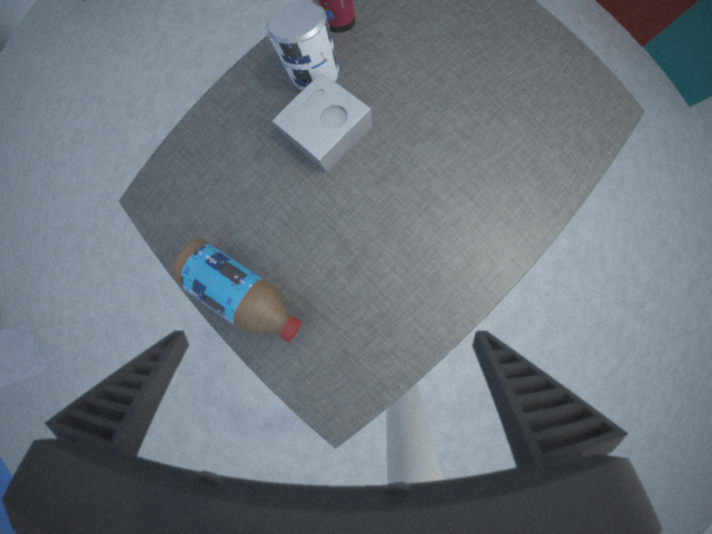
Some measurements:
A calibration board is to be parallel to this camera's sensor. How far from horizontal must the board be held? roughly 5 degrees
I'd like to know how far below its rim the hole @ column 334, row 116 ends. roughly 0.8 cm
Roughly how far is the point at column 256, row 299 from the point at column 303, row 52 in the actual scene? roughly 27.4 cm
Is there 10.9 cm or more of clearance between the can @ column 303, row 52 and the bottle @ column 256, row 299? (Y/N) Y
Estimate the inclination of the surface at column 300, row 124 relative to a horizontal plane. roughly 0 degrees
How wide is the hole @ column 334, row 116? roughly 3.1 cm
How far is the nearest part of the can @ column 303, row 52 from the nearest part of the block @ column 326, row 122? roughly 0.5 cm
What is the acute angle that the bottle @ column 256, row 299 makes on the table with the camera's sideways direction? roughly 30 degrees
